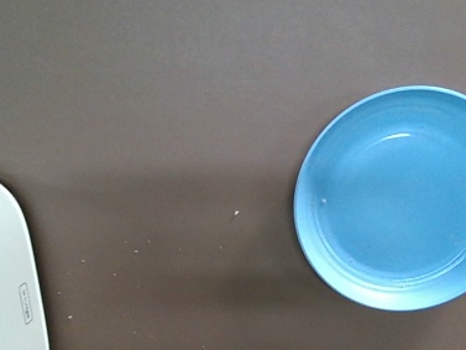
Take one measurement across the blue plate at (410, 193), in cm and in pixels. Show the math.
Physical size ≈ 19.6 cm
Edges: (409, 87), (409, 309)
Size in pixels = 309 - 87 = 222 px
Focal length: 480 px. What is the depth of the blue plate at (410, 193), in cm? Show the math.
Depth = focal length × physical size / size in pixels = 480 × 19.6 / 222 = 42.4 cm
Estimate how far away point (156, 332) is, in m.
0.483
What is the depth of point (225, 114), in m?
0.419
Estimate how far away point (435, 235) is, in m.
0.439
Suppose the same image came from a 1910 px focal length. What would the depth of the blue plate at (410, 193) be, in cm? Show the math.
Depth = focal length × physical size / size in pixels = 1910 × 19.6 / 222 = 168.6 cm
